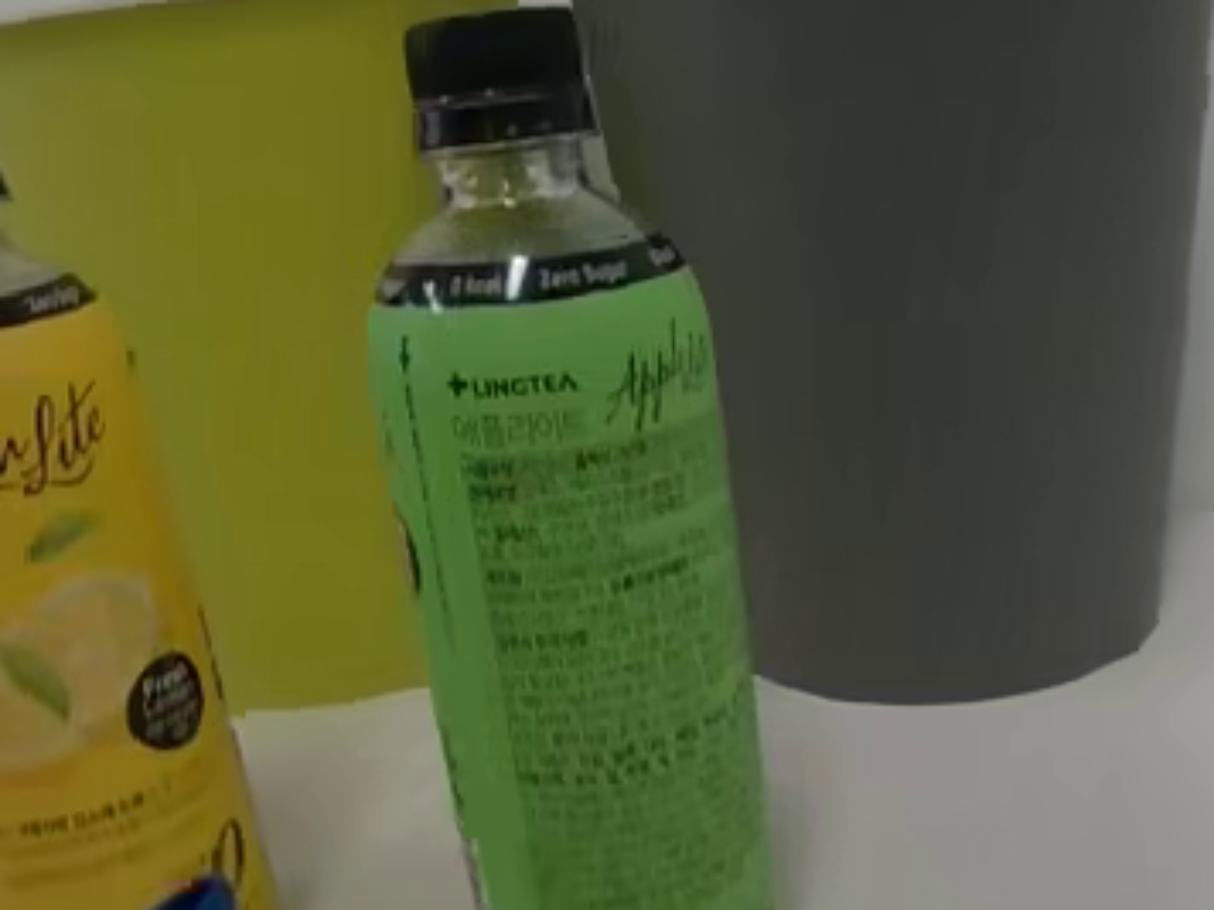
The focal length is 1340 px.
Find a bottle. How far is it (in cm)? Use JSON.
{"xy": [550, 431], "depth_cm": 22.1}
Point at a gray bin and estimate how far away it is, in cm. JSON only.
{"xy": [939, 226], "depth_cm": 35.3}
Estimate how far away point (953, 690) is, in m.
0.409
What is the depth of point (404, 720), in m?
0.441
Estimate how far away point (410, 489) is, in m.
0.232
